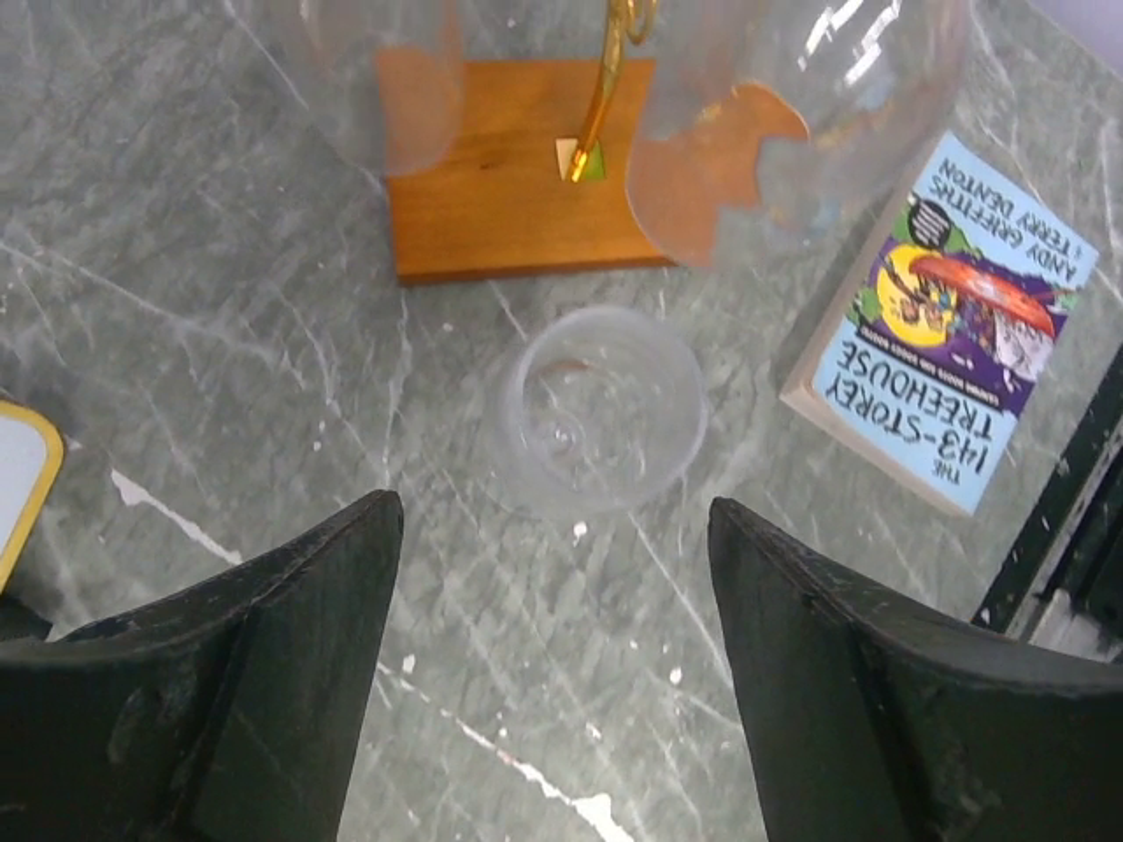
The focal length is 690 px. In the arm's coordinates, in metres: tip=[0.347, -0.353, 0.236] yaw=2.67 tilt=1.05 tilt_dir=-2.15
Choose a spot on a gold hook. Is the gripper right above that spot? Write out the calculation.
Gold hook: at (637, 27)
Spot straight below the gripper: (496, 529)
Error right in the image ~ 0.050 m
Error up in the image ~ 0.216 m
Image right, in the arm's axes = (cos(yaw), sin(yaw)) = (cos(2.67), sin(2.67)) = (-0.891, 0.454)
Image up, in the arm's axes = (-sin(yaw), cos(yaw)) = (-0.454, -0.891)
Move = error right * image right + error up * image up = 0.050 * (-0.891, 0.454) + 0.216 * (-0.454, -0.891) = (-0.143, -0.170) m
New position = tip + move = (0.347, -0.353) + (-0.143, -0.170) = (0.204, -0.523) m
Length of the move = sqrt((-0.143)**2 + (-0.170)**2) = 0.222 m
Lined up (within 0.02 m)? 0.222 >= 0.02, so no
